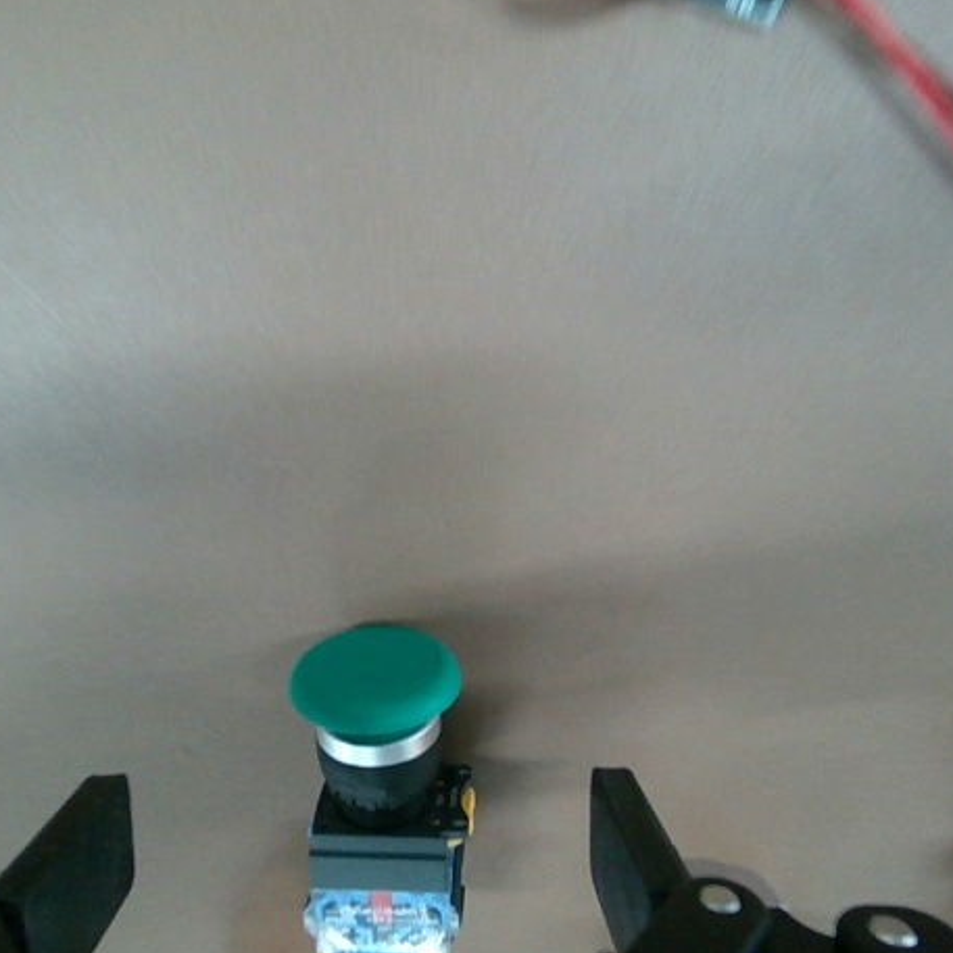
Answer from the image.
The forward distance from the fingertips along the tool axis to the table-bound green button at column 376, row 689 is 1.3 cm.
